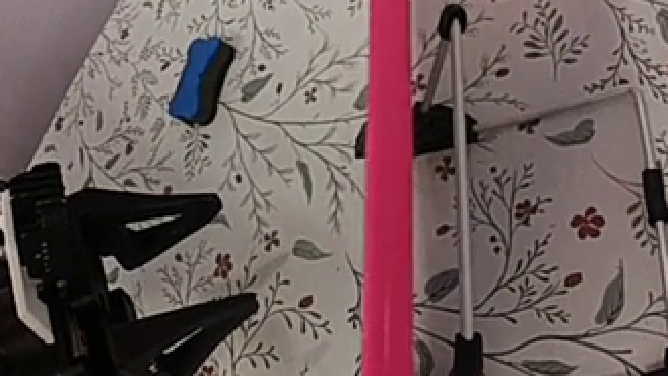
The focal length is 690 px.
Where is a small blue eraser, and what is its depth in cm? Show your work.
Pixel: (210, 57)
Edge pixels: (188, 123), (216, 38)
Span in the image = sqrt((216 - 188)^2 + (123 - 38)^2) = 89 px
Physical span: about 7.1 cm
Depth = focal length * physical span / span in the image = 690 * 7.1 / 89 = 55.0 cm
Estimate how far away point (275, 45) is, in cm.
52.2
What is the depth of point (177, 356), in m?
0.331
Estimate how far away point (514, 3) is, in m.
0.410
